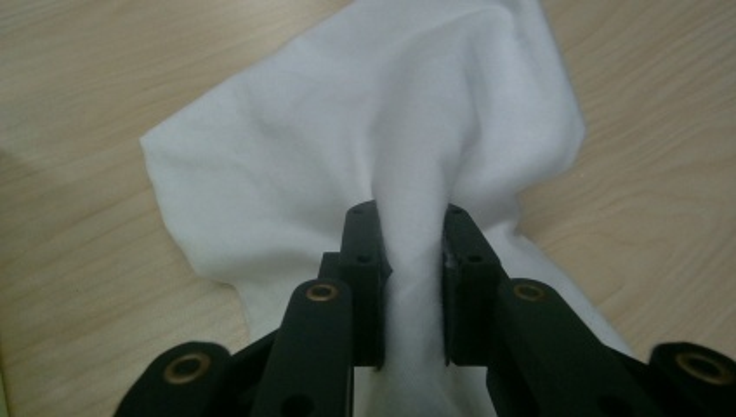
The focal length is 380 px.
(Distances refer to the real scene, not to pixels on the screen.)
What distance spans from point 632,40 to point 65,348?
1.047ft

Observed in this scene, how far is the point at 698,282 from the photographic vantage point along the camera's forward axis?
0.160 m

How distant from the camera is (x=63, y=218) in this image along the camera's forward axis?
0.157 meters

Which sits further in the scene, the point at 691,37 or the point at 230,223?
the point at 691,37

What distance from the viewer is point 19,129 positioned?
0.571 feet

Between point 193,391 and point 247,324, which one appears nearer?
point 193,391

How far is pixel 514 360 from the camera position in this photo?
0.064 metres

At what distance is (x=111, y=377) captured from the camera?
133mm

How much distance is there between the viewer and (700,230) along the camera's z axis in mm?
171

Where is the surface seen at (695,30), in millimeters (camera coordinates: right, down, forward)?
(200, -109, 229)

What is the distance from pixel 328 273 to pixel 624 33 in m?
0.247

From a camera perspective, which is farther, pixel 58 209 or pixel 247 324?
pixel 58 209

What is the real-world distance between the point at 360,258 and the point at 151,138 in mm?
114

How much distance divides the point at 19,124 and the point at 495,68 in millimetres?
212

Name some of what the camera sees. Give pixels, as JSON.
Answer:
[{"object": "cloth", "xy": [365, 131]}]

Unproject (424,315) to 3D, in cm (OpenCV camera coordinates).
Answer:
(1.2, 2.3, 8.3)

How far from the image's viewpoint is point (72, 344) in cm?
13.7

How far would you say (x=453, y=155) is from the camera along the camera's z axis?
0.104m
